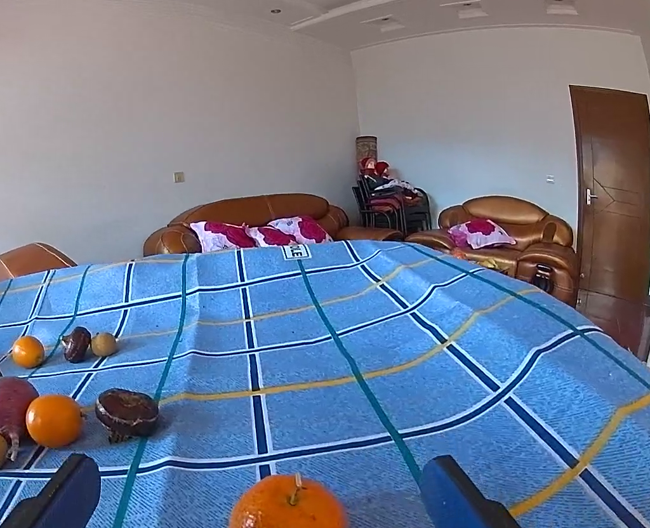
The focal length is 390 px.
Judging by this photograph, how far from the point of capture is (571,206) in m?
3.400

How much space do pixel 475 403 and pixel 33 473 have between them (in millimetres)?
287

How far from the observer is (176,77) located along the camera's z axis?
9.463 feet

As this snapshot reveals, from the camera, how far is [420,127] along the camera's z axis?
167.78 inches

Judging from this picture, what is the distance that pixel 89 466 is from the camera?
7.9cm

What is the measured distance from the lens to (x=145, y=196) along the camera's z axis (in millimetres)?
2763

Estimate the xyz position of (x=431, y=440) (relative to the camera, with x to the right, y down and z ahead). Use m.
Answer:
(0.066, 0.099, 0.206)

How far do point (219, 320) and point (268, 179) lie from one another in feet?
11.206

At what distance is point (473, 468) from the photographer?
17.7 cm

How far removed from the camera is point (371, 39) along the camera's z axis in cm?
419.5

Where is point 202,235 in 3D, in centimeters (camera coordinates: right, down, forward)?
(-84.3, -21.5, 264.4)

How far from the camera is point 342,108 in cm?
449.8

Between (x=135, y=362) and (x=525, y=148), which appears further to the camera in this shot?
(x=525, y=148)

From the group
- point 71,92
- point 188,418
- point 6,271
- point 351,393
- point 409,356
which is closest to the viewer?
point 188,418

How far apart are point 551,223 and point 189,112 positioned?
333.9cm

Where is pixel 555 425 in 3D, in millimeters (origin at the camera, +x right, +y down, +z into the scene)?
(133, 80, 177)

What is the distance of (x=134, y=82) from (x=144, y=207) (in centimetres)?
105.6

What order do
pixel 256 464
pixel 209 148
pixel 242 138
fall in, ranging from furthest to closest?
pixel 242 138 → pixel 209 148 → pixel 256 464

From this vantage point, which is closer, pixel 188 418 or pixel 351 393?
pixel 188 418

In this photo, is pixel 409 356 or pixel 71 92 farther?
pixel 71 92

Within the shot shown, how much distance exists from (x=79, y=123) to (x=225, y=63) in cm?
150.6

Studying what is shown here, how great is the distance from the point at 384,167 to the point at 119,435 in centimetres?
439.9

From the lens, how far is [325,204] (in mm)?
3869
